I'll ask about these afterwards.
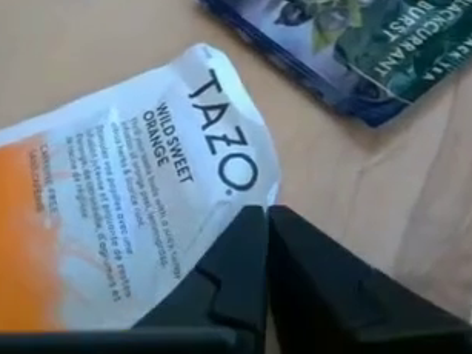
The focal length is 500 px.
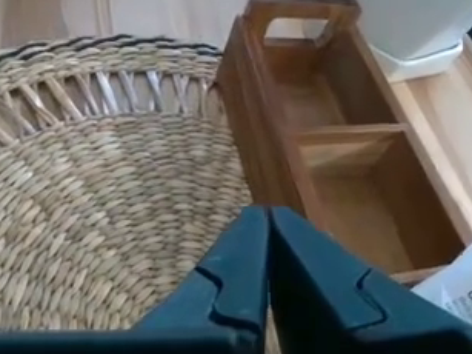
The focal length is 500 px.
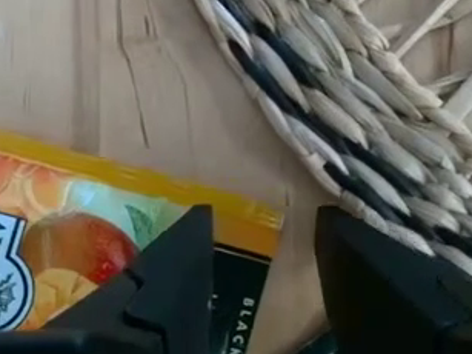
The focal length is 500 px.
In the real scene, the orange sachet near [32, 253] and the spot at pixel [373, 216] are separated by 6 cm, point to point.
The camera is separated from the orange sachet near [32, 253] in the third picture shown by 9 cm.
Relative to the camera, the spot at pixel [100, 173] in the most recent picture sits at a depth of 9 cm.
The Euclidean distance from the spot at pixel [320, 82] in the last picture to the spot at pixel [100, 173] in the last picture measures 4 cm.
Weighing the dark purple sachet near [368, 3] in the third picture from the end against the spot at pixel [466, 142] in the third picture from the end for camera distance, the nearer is the spot at pixel [466, 142] in the third picture from the end.
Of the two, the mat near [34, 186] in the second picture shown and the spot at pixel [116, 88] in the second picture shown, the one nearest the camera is the mat near [34, 186] in the second picture shown.
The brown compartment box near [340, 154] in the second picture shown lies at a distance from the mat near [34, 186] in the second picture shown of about 15 cm.
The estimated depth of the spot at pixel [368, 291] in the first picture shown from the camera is 7 cm.
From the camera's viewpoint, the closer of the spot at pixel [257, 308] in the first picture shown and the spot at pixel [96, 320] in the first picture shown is the spot at pixel [257, 308] in the first picture shown.
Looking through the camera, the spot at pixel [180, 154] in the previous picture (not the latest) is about 27 cm away.
